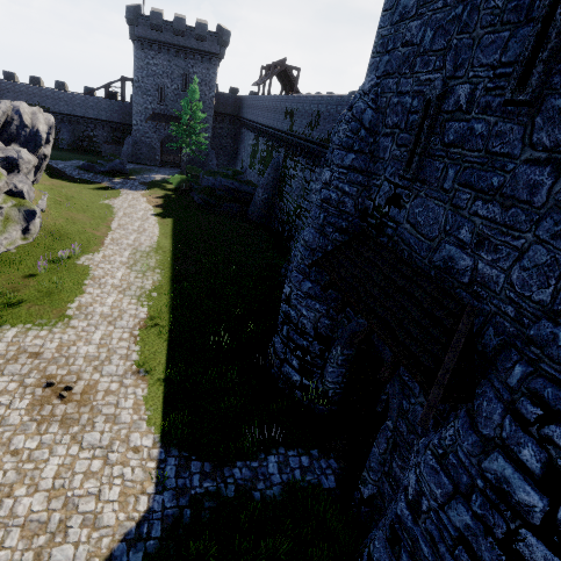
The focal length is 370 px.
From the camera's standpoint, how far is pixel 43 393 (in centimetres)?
1060

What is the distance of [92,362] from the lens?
1214cm

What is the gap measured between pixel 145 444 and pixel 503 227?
9.71 metres

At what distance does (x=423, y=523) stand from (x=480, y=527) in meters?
1.34

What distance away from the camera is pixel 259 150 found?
38.9m

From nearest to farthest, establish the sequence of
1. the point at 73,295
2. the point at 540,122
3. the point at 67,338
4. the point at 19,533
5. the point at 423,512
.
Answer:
the point at 540,122, the point at 423,512, the point at 19,533, the point at 67,338, the point at 73,295

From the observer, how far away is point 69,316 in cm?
1419

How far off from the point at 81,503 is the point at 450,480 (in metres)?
7.65

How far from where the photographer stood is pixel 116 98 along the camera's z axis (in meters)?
50.7

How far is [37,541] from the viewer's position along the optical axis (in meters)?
7.37

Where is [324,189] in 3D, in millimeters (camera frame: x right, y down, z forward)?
(1372, -2896, 11839)

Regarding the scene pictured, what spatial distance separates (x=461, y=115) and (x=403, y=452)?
712cm

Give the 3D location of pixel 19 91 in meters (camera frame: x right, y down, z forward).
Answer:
(-32.25, -23.36, 44.26)

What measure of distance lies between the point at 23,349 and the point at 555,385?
1407 centimetres

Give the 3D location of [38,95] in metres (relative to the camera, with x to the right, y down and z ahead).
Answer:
(-30.21, -23.08, 44.93)

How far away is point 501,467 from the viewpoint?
526 cm

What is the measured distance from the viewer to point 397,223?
29.9 feet

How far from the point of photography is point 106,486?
8.67m

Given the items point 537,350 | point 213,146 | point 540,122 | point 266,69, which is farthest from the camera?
point 213,146

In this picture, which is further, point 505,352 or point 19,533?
point 19,533

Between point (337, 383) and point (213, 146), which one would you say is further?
point (213, 146)

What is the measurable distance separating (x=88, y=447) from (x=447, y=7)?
13194mm

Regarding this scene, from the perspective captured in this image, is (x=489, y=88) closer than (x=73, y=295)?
Yes
